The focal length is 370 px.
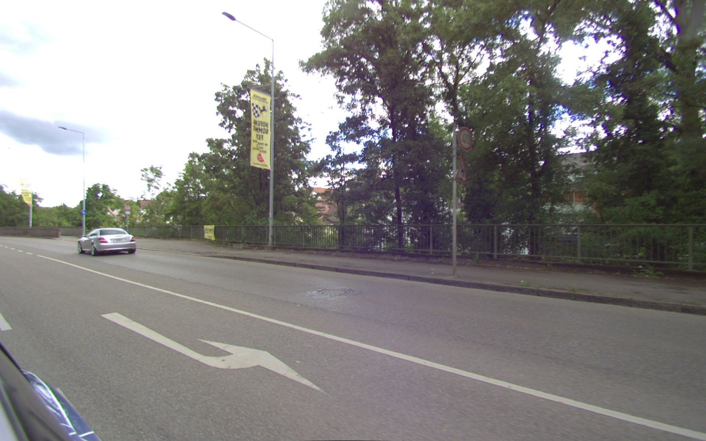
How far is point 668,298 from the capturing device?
6.15 meters

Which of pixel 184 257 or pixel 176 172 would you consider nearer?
pixel 184 257

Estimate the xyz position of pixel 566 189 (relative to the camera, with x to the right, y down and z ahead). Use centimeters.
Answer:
(657, -88, 1099)

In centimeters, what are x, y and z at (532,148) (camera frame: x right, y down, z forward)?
(594, -221, 1180)

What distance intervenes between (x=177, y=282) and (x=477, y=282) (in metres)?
7.47

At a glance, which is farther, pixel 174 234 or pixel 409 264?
pixel 174 234

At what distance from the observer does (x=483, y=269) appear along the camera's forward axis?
32.2 ft

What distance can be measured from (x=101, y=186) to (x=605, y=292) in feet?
202

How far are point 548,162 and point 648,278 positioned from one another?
14.2 feet

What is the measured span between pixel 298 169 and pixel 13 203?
61.9 meters

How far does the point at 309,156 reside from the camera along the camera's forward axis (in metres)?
23.2

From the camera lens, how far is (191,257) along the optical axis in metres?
16.4

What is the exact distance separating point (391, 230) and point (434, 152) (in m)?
3.14

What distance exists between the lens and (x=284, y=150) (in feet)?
70.5

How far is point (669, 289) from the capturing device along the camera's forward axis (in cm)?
680

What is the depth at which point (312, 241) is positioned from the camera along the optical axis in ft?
59.5

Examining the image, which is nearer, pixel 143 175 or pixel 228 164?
pixel 228 164

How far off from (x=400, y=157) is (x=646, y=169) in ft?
24.2

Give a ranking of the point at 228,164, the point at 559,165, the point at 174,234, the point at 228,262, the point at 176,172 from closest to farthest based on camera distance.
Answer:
the point at 559,165 → the point at 228,262 → the point at 228,164 → the point at 174,234 → the point at 176,172

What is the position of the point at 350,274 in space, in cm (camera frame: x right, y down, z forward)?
(9, 153, 1049)

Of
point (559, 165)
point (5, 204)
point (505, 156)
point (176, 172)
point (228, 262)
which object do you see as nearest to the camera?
point (559, 165)

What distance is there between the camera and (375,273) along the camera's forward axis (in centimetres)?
992

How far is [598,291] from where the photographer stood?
263 inches
